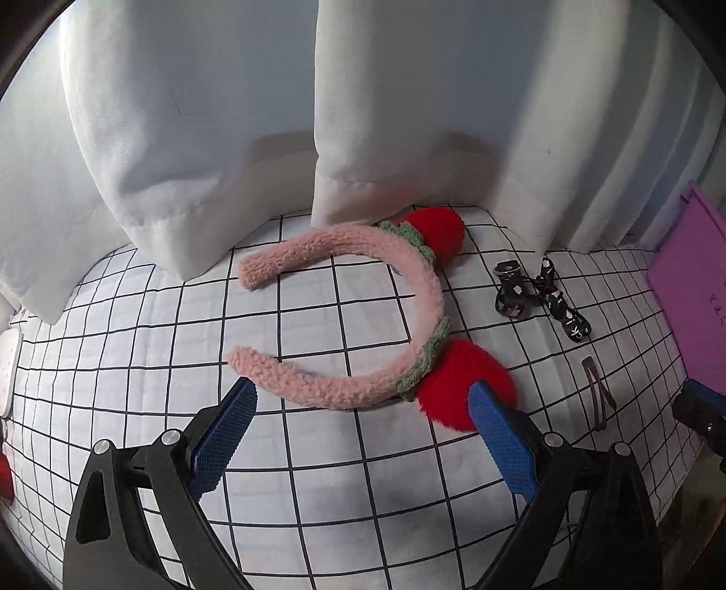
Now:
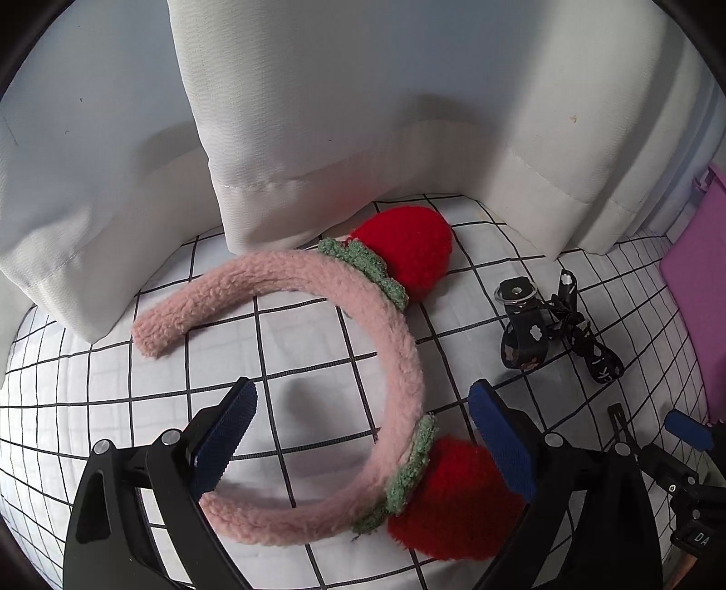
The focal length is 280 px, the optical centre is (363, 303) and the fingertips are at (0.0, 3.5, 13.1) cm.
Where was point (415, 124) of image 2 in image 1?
[446, 153]
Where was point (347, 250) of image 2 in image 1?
[399, 228]
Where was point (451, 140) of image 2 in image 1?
[469, 165]
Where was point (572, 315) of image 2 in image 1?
[548, 286]
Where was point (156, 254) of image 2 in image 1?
[251, 222]
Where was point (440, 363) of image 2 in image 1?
[454, 306]
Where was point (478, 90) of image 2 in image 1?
[490, 131]
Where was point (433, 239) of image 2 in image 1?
[452, 228]
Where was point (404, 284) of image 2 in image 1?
[434, 251]
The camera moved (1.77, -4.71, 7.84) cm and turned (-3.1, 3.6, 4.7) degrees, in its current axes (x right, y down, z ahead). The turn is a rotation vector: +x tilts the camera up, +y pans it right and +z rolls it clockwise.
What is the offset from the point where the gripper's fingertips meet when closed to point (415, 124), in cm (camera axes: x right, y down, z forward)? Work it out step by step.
In image 1: (446, 153)
Lens distortion: too large to triangulate
Depth by eye ≈ 15.5 cm
Right of the camera ≈ 3.4 cm
Down from the camera ≈ -11.8 cm
Offset = (right, down, depth) - fingertips = (3.4, -11.8, 15.5) - (0.0, 3.5, 13.1) = (3.4, -15.3, 2.4) cm
Between the fingers? no
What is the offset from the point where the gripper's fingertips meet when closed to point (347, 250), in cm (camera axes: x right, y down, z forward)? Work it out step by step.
In image 1: (399, 228)
Lens distortion: too large to triangulate
Depth by eye ≈ 13.6 cm
Right of the camera = (x - centre x) × depth / focal length = (347 - 363) × 13.6 / 280 = -0.8 cm
Down from the camera = (y - centre y) × depth / focal length = (250 - 303) × 13.6 / 280 = -2.6 cm
Offset = (right, down, depth) - fingertips = (-0.8, -2.6, 13.6) - (0.0, 3.5, 13.1) = (-0.8, -6.1, 0.5) cm
Between the fingers? no
